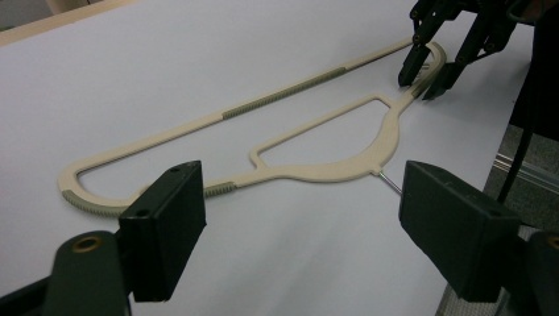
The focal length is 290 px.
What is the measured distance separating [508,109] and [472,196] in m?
0.289

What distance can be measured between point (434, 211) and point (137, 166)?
213 millimetres

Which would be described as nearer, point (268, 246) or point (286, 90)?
point (268, 246)

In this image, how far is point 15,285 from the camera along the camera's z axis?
0.165 m

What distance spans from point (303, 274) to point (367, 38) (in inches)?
12.54

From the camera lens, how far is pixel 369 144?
0.251 meters

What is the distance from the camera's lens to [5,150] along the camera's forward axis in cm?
23.1

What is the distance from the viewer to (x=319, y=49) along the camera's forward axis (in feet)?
1.158

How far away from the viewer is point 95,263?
57 millimetres

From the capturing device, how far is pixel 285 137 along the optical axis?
250 millimetres

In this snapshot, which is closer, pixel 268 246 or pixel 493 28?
pixel 268 246

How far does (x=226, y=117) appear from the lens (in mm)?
264

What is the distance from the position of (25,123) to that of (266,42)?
26.3 cm

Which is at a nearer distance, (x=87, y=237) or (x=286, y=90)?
(x=87, y=237)

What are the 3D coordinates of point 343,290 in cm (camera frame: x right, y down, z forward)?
(3.8, 8.0, 17.1)

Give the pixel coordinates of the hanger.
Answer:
[317, 171]

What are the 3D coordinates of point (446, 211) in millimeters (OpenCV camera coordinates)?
(46, 15, 78)

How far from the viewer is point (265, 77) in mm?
311
